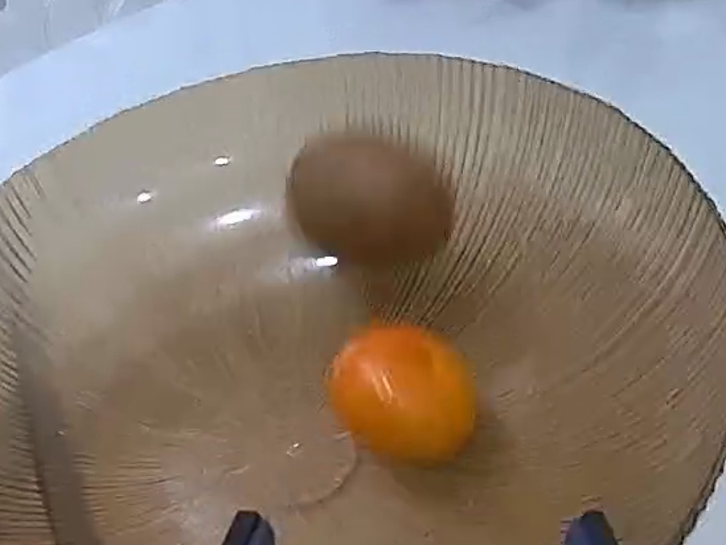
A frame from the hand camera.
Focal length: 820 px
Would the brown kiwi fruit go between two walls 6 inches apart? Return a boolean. True
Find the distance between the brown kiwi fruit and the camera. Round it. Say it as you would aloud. Eleven inches
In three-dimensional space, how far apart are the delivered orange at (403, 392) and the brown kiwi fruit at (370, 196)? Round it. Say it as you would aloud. Three inches
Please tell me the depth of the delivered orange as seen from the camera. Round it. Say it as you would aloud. Nine inches
